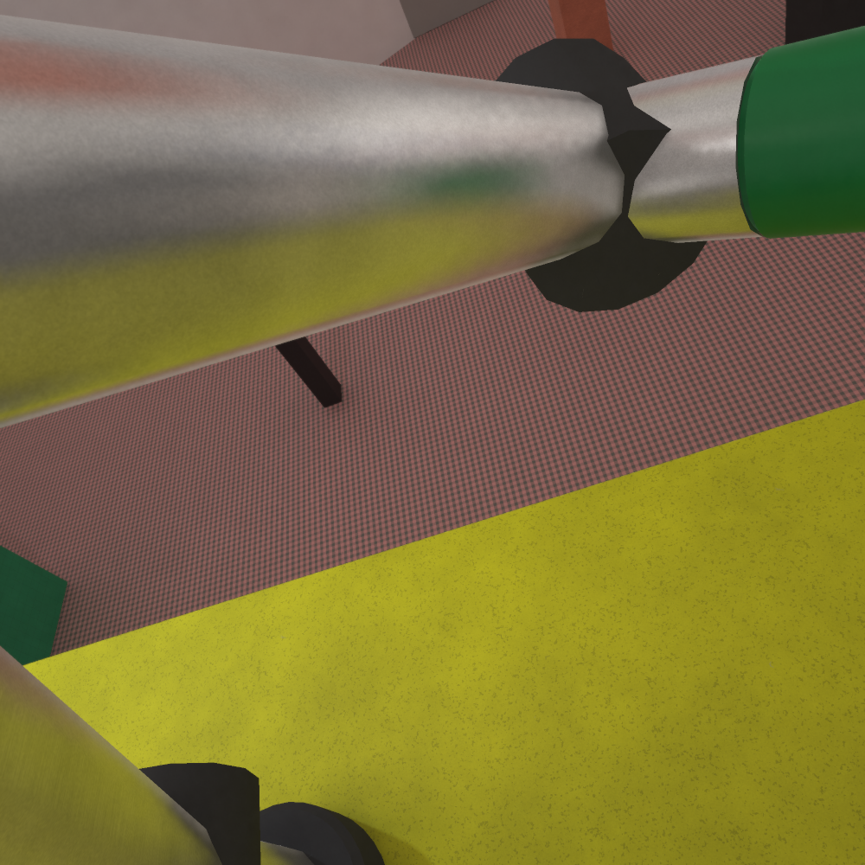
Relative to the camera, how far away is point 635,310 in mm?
1533

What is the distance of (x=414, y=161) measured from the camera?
0.148 m

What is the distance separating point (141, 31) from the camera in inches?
90.40

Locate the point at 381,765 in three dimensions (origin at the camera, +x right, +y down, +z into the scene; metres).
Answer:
(-0.029, 0.191, 0.398)

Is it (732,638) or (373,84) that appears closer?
(373,84)

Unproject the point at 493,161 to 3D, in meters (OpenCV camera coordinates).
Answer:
(0.015, -0.068, 0.173)

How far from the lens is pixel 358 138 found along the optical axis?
13.4 cm

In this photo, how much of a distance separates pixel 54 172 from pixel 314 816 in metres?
0.358

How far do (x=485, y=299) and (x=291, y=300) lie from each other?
5.385 ft

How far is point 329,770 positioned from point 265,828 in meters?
0.051

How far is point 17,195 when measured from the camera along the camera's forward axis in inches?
3.34

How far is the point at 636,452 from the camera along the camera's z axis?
1326mm

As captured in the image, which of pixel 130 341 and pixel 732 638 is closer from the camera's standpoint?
pixel 130 341

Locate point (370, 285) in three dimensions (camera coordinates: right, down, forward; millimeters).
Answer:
(-13, -32, 150)

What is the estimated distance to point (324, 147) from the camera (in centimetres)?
12.7

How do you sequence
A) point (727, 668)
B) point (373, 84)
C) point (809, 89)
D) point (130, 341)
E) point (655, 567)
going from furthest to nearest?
point (655, 567) → point (727, 668) → point (809, 89) → point (373, 84) → point (130, 341)

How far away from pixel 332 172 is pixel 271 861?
1.005 ft

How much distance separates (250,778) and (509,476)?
1128mm

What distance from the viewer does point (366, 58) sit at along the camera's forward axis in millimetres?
2736

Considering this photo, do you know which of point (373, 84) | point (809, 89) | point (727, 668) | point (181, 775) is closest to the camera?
point (373, 84)

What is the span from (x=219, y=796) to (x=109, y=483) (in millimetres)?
1766

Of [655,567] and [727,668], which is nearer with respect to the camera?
[727,668]

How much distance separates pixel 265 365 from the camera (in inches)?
75.16
